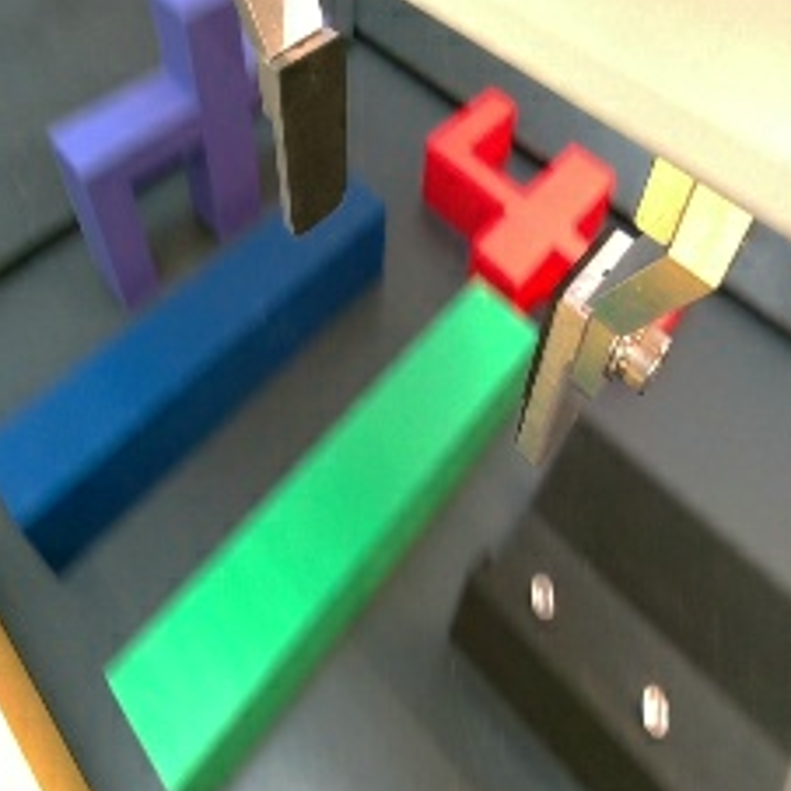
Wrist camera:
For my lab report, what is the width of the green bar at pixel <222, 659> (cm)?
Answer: ~5.3 cm
